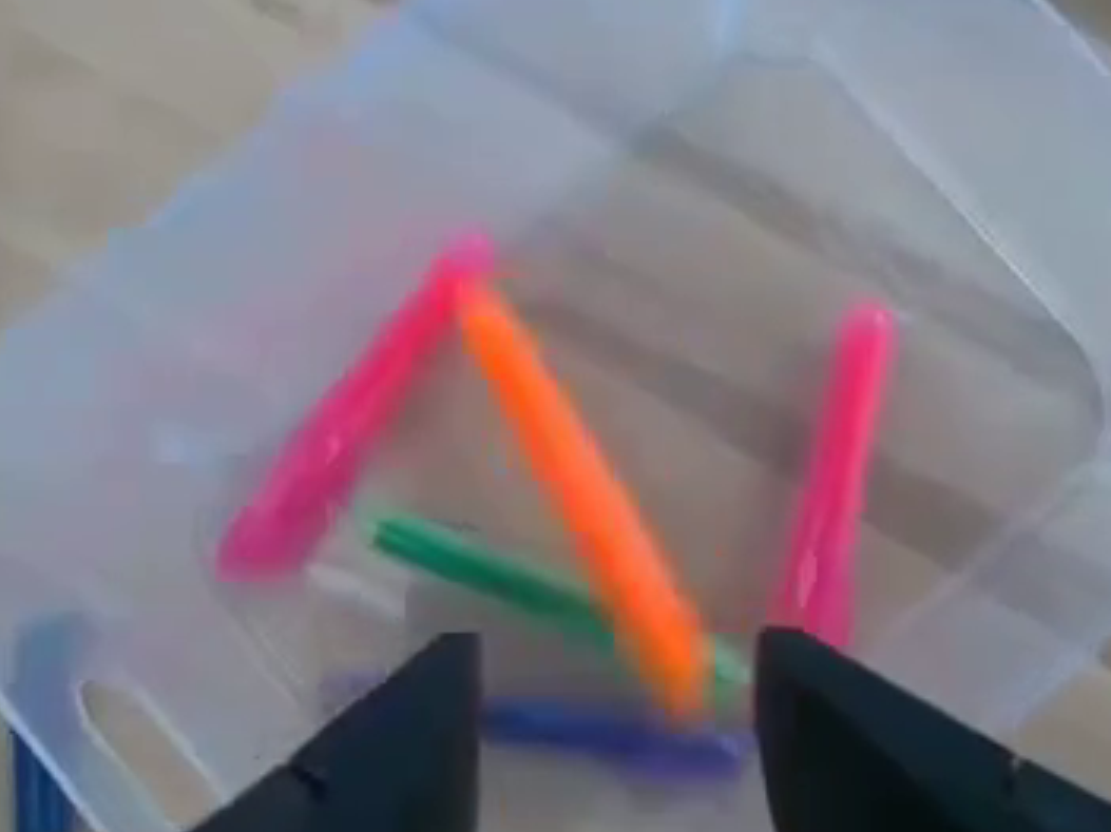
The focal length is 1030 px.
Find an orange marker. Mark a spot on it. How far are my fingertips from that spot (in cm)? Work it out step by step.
Where the fingertips would meet: at (627, 669), depth ≈ 10.9 cm
Orange marker: at (656, 624), depth ≈ 20.3 cm
Ahead = object depth - fingertip depth = 20.3 - 10.9 = 9.4 cm
Right of the fingertips ≈ 1.5 cm
Down from the fingertips ≈ 0.7 cm
Total distance = sqrt(ahead^2 + right^2 + down^2) = sqrt(9.4^2 + 1.5^2 + 0.7^2) = 9.5 cm
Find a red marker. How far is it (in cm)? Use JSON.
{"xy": [818, 583], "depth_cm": 20.8}
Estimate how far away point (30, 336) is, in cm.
22.8
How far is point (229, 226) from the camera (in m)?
0.227
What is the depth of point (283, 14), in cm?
22.9
